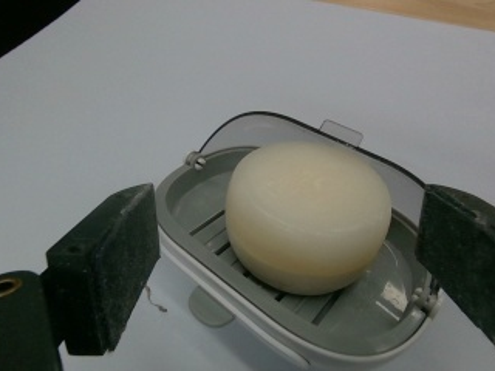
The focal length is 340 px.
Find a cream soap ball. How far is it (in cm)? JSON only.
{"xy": [279, 218], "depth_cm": 12.2}
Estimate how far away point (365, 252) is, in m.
0.12
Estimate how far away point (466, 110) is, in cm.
21.6
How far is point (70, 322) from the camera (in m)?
0.07
